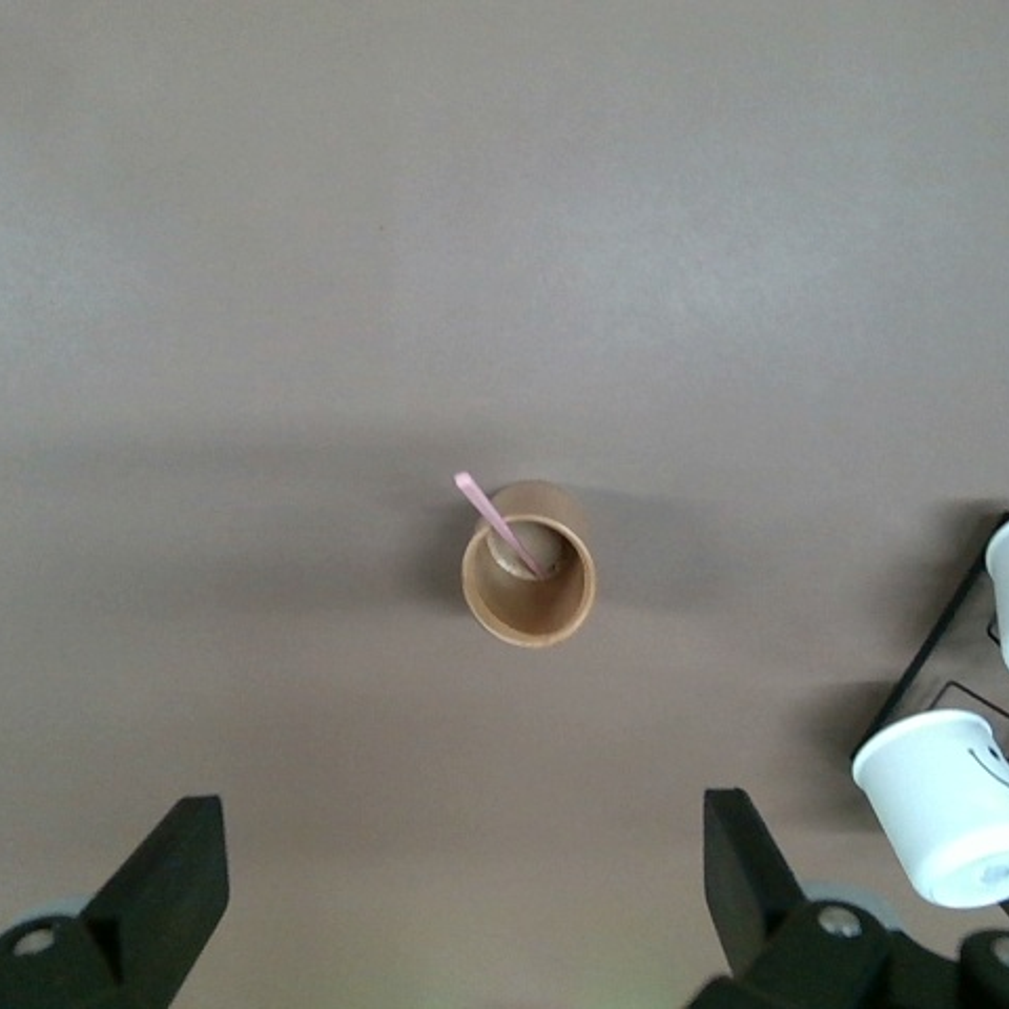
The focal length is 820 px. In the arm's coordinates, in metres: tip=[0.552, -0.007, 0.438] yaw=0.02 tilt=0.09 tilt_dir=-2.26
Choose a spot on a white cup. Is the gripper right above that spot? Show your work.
White cup: pixel (972, 839)
Where the gripper would land: (534, 493)
Error right in the picture: about 0.252 m
Error up in the picture: about -0.189 m
Picture right, in the arm's axes = (cos(yaw), sin(yaw)) = (cos(0.02), sin(0.02)) = (1.000, 0.020)
Picture up, in the arm's axes = (-sin(yaw), cos(yaw)) = (-0.020, 1.000)
Move = error right * picture right + error up * picture up = 0.252 * (1.000, 0.020) + (-0.189) * (-0.020, 1.000) = (0.256, -0.184) m
New position = tip + move = (0.552, -0.007) + (0.256, -0.184) = (0.808, -0.191) m
Distance to move = sqrt(0.256^2 + (-0.184)^2) = 0.315 m
Lined up (within 0.02 m)? 0.315 >= 0.02, so no
